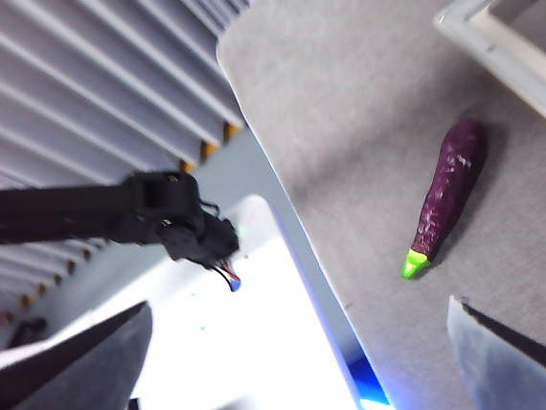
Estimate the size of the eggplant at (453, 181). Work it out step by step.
True span ≈ 15.2 cm
Endpoints: (427, 266), (474, 119)
Span in pixels = √((474 - 427)² + (266 - 119)²) = 154 px
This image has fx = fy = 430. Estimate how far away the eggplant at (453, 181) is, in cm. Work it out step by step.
Depth = focal length · true span / span in pixels = 430 · 15.2 / 154 = 42.4 cm
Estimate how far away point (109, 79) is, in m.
1.484
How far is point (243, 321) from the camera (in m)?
0.515
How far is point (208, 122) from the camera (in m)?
1.773
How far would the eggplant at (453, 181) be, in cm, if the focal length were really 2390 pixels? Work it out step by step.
Depth = focal length · true span / span in pixels = 2390 · 15.2 / 154 = 235.9 cm
